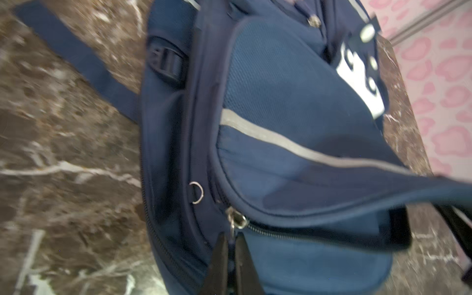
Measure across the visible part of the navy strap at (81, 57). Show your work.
Actual size ≈ 2.5 cm
Edge pixels: (74, 66), (90, 48)
Size in pixels = √((90 − 74)² + (66 − 48)²) = 24 px
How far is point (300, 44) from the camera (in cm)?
14.5
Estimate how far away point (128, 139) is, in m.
0.17
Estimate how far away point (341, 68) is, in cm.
18.4
